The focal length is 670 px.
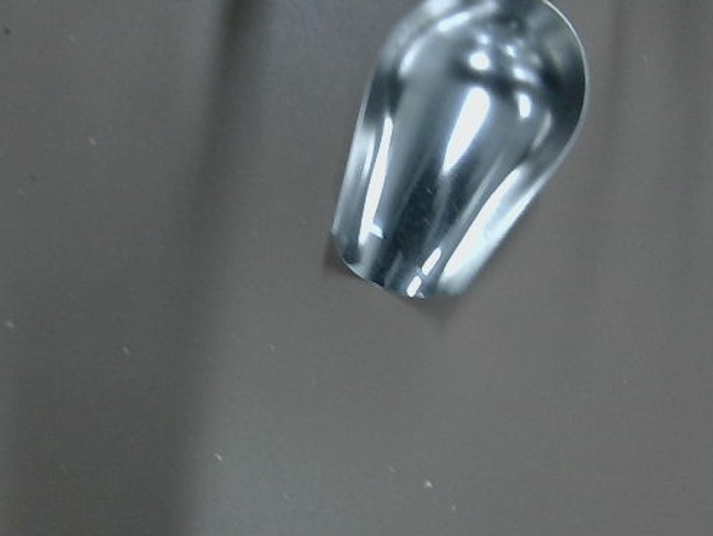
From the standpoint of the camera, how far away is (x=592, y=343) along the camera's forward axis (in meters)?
0.34

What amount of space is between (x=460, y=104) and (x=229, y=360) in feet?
0.54

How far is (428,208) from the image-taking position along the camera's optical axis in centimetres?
31.1

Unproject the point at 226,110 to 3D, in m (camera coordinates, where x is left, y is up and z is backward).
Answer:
(0.064, 0.078, -0.323)

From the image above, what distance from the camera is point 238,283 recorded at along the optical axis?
1.057ft

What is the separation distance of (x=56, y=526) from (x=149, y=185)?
0.547 ft

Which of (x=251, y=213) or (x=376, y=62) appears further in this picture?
(x=251, y=213)

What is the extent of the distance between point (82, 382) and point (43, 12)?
180mm

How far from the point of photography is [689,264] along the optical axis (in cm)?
35.2

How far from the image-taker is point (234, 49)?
12.77 inches

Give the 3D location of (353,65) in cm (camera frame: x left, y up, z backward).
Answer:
(0.1, 10.2, -33.2)

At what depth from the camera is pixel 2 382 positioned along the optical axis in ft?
1.01

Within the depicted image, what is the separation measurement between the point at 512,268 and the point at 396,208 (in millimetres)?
72

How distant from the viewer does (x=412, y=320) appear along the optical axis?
333mm

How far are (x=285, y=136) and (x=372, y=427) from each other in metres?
0.15

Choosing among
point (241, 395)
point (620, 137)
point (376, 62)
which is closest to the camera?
point (376, 62)

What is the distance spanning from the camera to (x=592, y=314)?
34.5 cm

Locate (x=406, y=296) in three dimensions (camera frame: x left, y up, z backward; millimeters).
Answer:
(-25, -14, -333)

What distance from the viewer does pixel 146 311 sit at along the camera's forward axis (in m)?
0.32

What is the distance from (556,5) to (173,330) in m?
0.26

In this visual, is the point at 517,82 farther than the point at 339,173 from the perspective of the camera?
No

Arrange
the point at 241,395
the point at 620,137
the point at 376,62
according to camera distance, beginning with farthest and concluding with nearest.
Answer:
the point at 620,137
the point at 241,395
the point at 376,62
